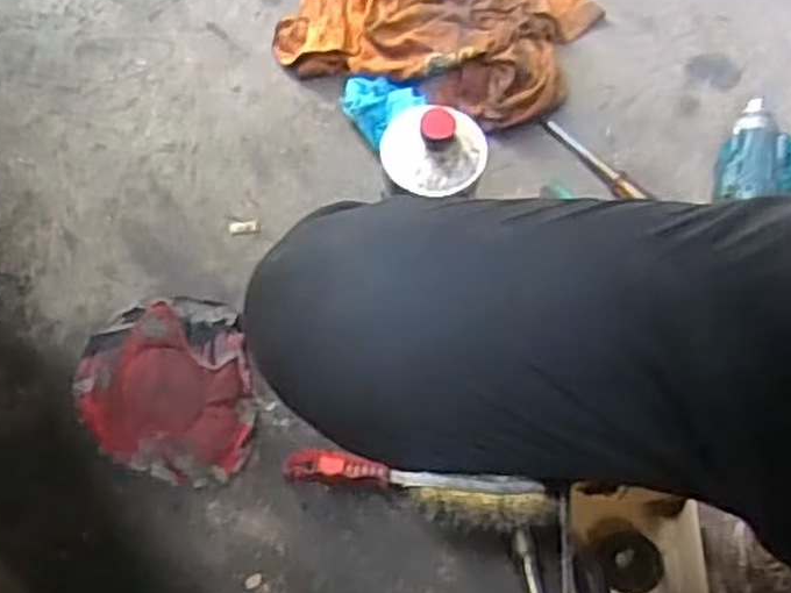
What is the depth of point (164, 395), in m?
0.807
